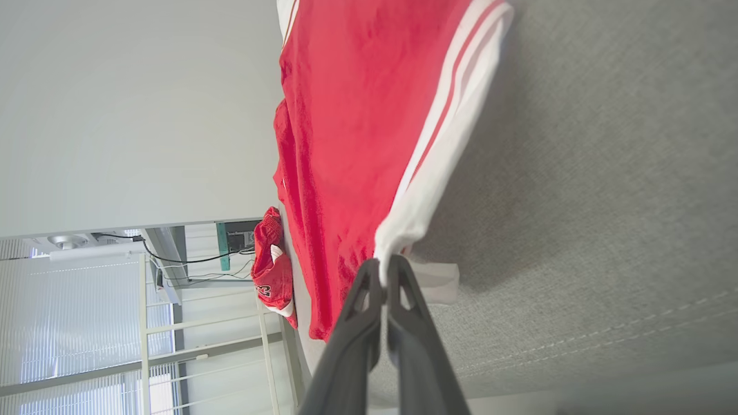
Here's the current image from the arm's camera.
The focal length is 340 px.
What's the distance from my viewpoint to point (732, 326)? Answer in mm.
117

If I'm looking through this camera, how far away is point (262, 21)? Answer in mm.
710

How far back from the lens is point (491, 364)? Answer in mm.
219

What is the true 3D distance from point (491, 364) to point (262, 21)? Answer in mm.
759

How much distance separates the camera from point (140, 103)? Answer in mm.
777

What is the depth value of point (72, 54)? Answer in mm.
646

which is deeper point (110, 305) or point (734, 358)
point (110, 305)

